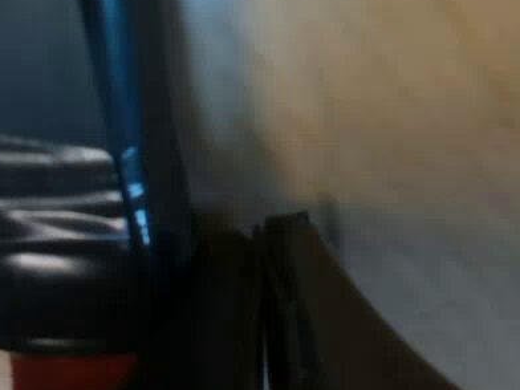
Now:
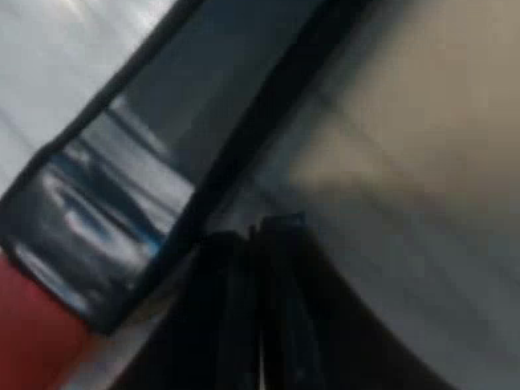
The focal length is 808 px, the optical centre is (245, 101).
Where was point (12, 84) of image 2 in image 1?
out of view
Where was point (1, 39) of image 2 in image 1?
out of view
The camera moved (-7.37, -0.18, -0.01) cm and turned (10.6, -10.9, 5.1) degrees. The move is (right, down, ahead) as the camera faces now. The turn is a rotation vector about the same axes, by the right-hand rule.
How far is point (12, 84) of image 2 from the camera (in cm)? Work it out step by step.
In image 1: out of view, so can't triangulate
Depth ≈ 13.9 cm
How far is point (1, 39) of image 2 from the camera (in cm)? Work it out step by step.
In image 1: out of view, so can't triangulate
Depth ≈ 13.8 cm
